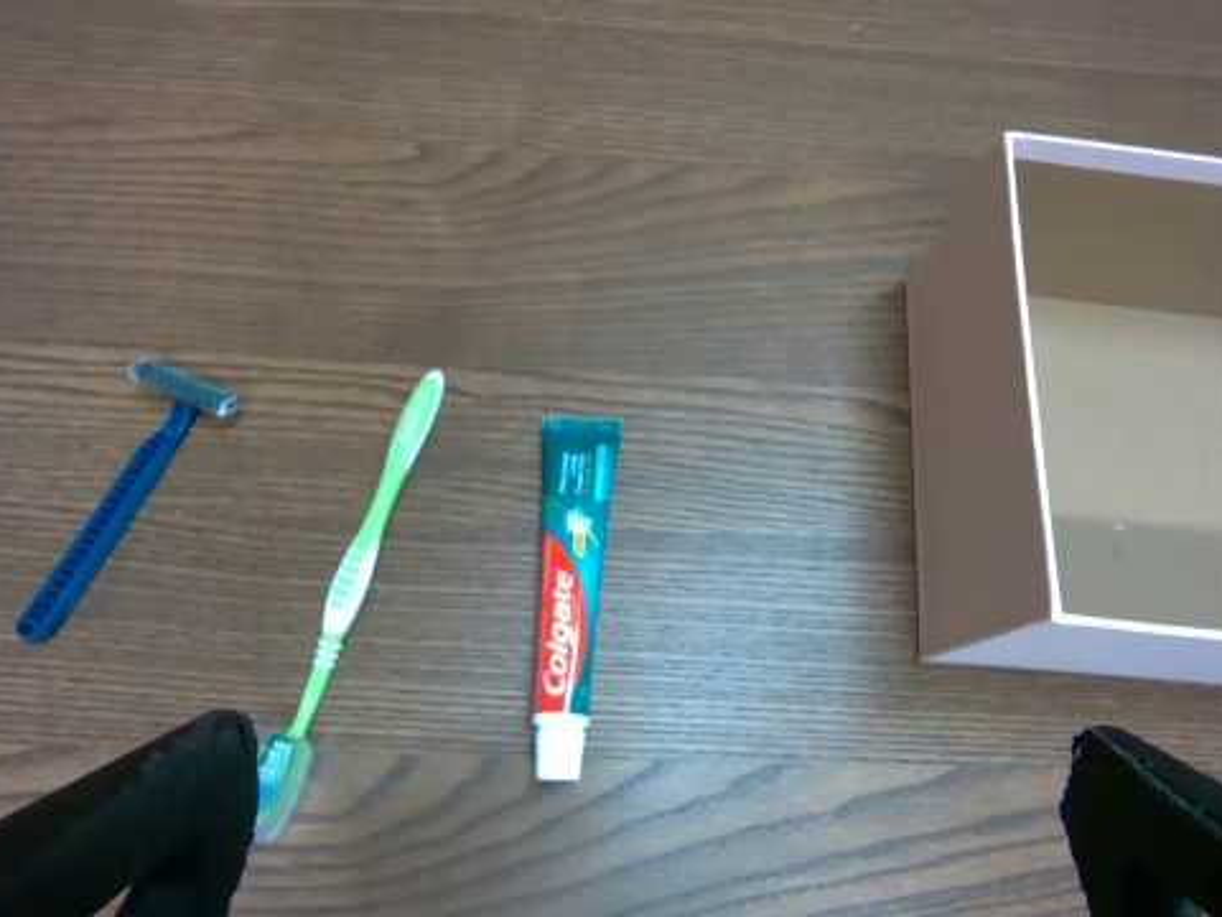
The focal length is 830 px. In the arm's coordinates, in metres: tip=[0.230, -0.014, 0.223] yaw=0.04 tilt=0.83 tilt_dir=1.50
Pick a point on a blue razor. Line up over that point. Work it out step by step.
Blue razor: pixel (197, 396)
Spot straight below the gripper: (592, 772)
Offset right in the picture ≈ -0.166 m
Offset up in the picture ≈ 0.142 m
Picture right, in the arm's axes = (cos(yaw), sin(yaw)) = (cos(0.04), sin(0.04)) = (0.999, 0.040)
Picture up, in the arm's axes = (-sin(yaw), cos(yaw)) = (-0.040, 0.999)
Move = offset right * picture right + offset up * picture up = -0.166 * (0.999, 0.040) + 0.142 * (-0.040, 0.999) = (-0.172, 0.135) m
New position = tip + move = (0.230, -0.014) + (-0.172, 0.135) = (0.058, 0.121) m
Distance to move = sqrt((-0.172)^2 + 0.135^2) = 0.219 m
Lined up before the move (within 0.02 m)? 0.219 >= 0.02, so no
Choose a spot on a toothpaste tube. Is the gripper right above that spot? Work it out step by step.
Toothpaste tube: pixel (576, 441)
Spot straight below the gripper: (592, 772)
Offset right in the picture ≈ -0.012 m
Offset up in the picture ≈ 0.131 m
Picture right, in the arm's axes = (cos(yaw), sin(yaw)) = (cos(0.04), sin(0.04)) = (0.999, 0.040)
Picture up, in the arm's axes = (-sin(yaw), cos(yaw)) = (-0.040, 0.999)
Move = offset right * picture right + offset up * picture up = -0.012 * (0.999, 0.040) + 0.131 * (-0.040, 0.999) = (-0.017, 0.130) m
New position = tip + move = (0.230, -0.014) + (-0.017, 0.130) = (0.213, 0.116) m
Distance to move = sqrt((-0.017)^2 + 0.130^2) = 0.131 m
Lined up (within 0.02 m)? 0.131 >= 0.02, so no
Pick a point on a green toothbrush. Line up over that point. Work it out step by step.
Green toothbrush: pixel (288, 752)
Spot straight below the gripper: (592, 772)
Offset right in the picture ≈ -0.111 m
Offset up in the picture ≈ 0.005 m
Picture right, in the arm's axes = (cos(yaw), sin(yaw)) = (cos(0.04), sin(0.04)) = (0.999, 0.040)
Picture up, in the arm's axes = (-sin(yaw), cos(yaw)) = (-0.040, 0.999)
Move = offset right * picture right + offset up * picture up = -0.111 * (0.999, 0.040) + 0.005 * (-0.040, 0.999) = (-0.111, 0.001) m
New position = tip + move = (0.230, -0.014) + (-0.111, 0.001) = (0.119, -0.013) m
Distance to move = sqrt((-0.111)^2 + 0.001^2) = 0.111 m
Lined up before the move (within 0.02 m)? 0.111 >= 0.02, so no
